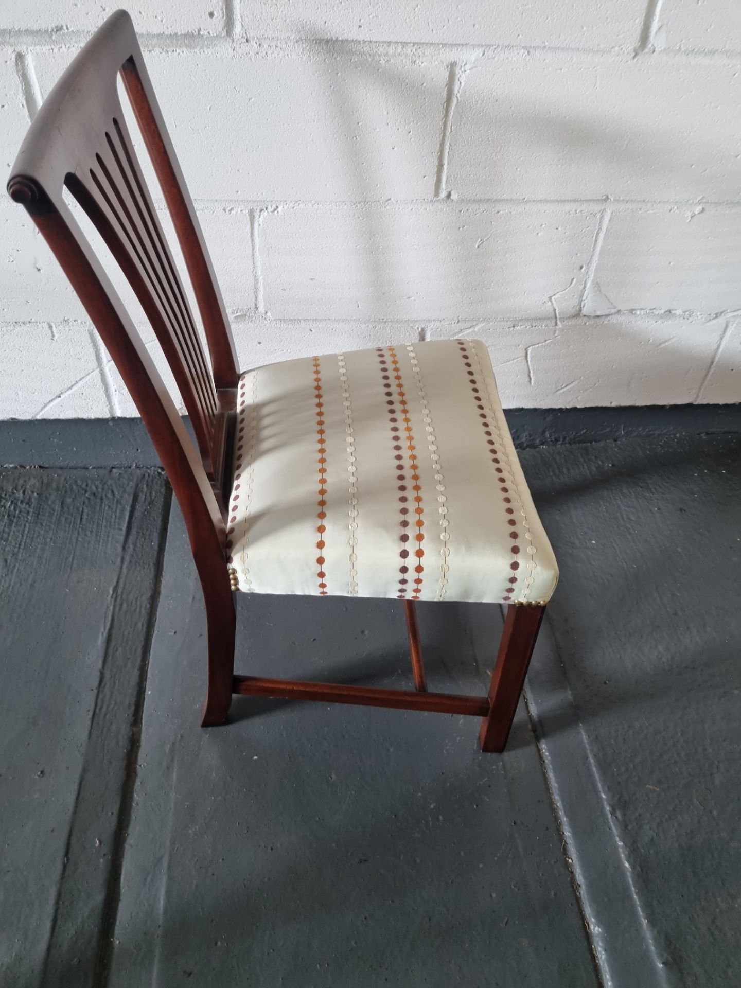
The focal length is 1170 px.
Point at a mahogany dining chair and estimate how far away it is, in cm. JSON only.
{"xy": [286, 426], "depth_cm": 154.5}
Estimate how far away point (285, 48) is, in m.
1.639
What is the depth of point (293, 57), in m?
1.647
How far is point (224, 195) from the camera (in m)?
1.787
